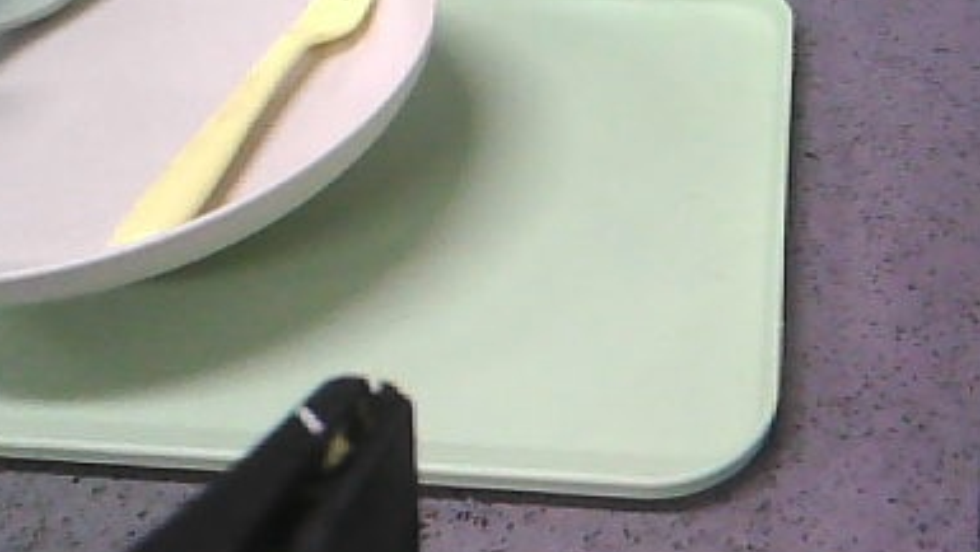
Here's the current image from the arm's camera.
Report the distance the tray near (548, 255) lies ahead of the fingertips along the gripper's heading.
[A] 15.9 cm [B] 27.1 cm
B
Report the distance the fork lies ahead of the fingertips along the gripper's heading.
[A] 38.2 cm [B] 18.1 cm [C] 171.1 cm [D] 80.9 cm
A
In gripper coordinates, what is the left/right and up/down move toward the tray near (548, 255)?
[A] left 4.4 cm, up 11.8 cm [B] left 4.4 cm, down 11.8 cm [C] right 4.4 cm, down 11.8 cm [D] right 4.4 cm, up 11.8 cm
B
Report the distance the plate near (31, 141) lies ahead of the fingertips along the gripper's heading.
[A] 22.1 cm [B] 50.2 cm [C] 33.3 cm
C
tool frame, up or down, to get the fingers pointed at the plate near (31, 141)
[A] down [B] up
A
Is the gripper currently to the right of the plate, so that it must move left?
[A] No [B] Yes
B
